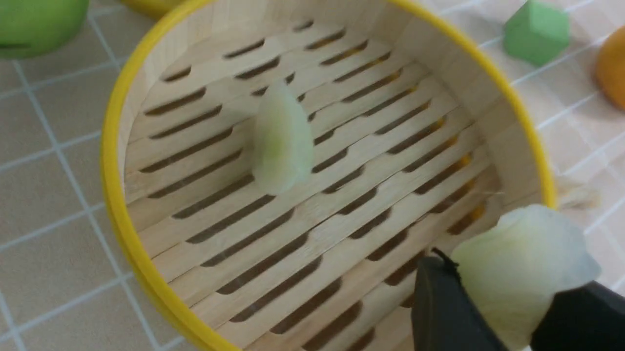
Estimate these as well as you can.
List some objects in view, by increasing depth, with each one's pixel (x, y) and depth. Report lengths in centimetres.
yellow object: [169, 303]; 16.0 cm
green round object: [29, 28]; 21.8 cm
bamboo steamer basket: [422, 143]; 26.3 cm
green block: [538, 31]; 33.2 cm

